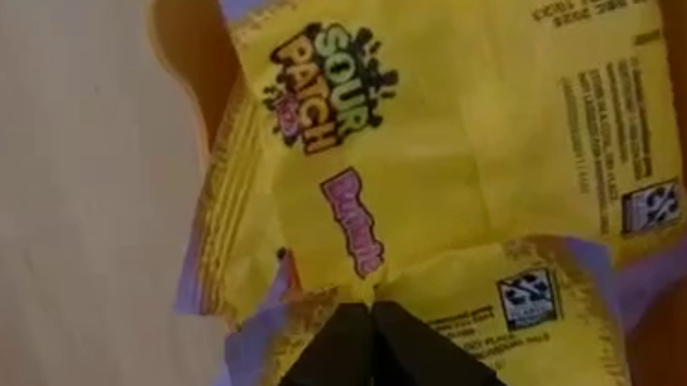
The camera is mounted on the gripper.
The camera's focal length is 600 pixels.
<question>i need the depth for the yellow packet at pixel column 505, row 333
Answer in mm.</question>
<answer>The yellow packet at pixel column 505, row 333 sits about 101 mm away.</answer>
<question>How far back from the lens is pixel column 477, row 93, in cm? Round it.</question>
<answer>Somewhere near 11 cm.</answer>
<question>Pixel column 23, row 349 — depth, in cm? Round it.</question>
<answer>Somewhere near 16 cm.</answer>
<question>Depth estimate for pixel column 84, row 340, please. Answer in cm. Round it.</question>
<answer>The camera is 16 cm from pixel column 84, row 340.</answer>
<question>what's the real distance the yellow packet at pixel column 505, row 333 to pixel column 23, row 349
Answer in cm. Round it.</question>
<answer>They're about 13 cm apart.</answer>
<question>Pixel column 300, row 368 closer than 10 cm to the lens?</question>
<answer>yes</answer>
